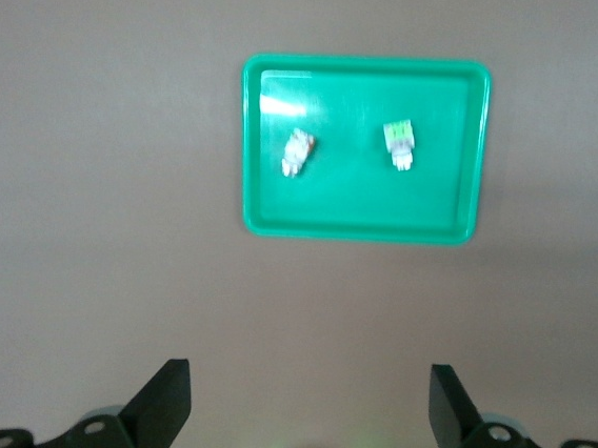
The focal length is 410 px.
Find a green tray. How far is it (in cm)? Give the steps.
Location: (364, 214)
Edges: (242, 145), (483, 153)
Size in pixels = sqrt((483 - 242)^2 + (153 - 145)^2) = 241 px
Real size ≈ 33.9 cm
Depth = focal length * real size / size in pixels = 410 * 33.9 / 241 = 57.7 cm
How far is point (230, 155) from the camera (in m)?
0.601
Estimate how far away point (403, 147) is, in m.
0.562
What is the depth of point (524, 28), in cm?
55.0
